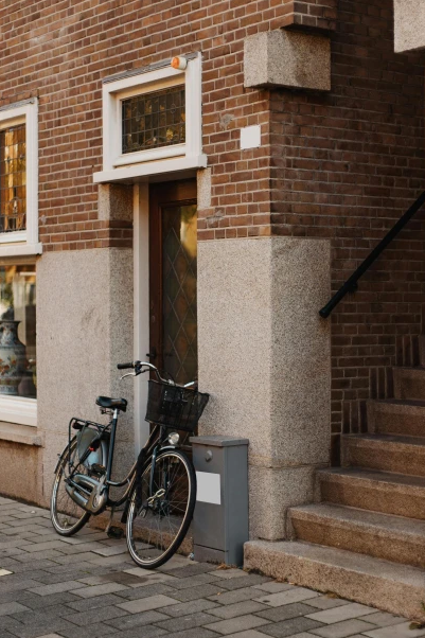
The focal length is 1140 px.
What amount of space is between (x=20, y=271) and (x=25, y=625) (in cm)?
476

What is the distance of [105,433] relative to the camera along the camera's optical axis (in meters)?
8.32

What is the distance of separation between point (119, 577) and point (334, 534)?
4.62ft

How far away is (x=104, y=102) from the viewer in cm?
893

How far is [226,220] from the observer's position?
7.68 meters

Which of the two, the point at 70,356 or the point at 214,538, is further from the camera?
the point at 70,356

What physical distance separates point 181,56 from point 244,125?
33.0 inches

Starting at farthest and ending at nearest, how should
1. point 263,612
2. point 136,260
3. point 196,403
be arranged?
point 136,260
point 196,403
point 263,612

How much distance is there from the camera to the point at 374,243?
7929mm

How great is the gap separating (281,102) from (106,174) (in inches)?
77.2

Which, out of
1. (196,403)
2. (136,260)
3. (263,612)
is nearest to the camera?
(263,612)

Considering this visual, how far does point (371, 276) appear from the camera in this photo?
7950 mm

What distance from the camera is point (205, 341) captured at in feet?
25.8

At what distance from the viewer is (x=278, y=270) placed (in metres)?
7.31

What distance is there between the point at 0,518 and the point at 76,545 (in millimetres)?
1290

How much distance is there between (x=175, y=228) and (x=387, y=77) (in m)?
2.00

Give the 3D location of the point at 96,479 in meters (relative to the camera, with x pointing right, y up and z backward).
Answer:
(-0.84, -1.17, -8.29)

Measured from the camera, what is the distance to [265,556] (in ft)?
23.4

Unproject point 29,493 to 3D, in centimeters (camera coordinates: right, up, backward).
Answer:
(-160, -152, -994)

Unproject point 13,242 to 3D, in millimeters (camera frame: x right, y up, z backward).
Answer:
(-1820, 702, -10402)

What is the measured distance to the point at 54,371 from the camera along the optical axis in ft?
31.7

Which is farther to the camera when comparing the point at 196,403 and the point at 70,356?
the point at 70,356

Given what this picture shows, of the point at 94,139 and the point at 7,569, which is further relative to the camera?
the point at 94,139
